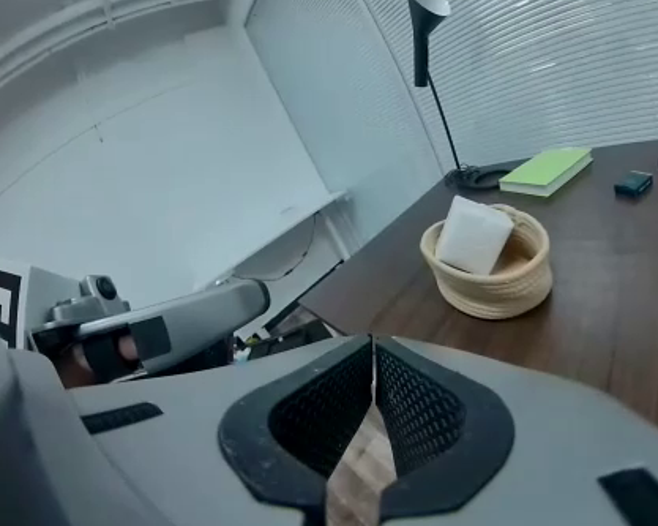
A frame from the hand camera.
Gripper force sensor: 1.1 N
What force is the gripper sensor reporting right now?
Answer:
1.1 N
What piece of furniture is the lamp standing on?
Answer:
Table
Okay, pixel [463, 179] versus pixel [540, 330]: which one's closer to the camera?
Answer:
pixel [540, 330]
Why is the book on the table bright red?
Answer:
The book's cover isn't red; it is light green.
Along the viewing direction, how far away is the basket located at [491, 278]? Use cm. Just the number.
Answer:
22.2
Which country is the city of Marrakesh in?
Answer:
Marrakesh is in Morocco.
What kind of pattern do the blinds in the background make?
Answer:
They make a pattern of thin, closely spaced parallel lines.
